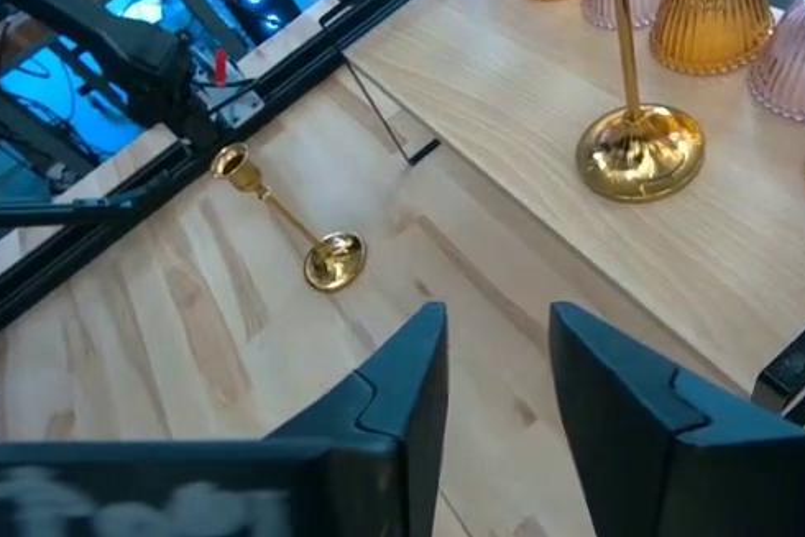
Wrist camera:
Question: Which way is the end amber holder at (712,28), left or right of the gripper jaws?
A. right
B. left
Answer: A

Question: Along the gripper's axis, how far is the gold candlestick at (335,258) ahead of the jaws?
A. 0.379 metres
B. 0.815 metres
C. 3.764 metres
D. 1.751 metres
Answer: A

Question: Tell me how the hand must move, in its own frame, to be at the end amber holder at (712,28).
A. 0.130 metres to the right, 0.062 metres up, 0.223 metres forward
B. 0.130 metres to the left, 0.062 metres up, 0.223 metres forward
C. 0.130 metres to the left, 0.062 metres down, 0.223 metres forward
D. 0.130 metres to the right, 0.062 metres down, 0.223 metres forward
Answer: A

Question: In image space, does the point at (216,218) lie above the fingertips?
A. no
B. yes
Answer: B

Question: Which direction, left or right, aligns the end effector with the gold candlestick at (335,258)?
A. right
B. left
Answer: B

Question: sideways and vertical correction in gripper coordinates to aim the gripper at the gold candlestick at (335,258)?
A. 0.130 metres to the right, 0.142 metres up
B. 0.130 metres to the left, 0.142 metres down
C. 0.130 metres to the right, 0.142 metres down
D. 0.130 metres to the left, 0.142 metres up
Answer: B

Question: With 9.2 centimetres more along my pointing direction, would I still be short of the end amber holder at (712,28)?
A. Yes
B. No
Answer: A

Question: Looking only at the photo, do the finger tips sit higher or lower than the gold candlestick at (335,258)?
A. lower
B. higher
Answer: A

